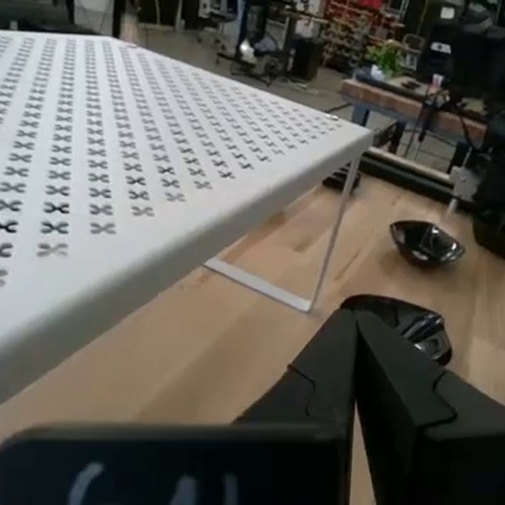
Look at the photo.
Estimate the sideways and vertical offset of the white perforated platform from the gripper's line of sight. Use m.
left 0.095 and up 0.032
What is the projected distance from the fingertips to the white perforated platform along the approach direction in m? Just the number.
0.064
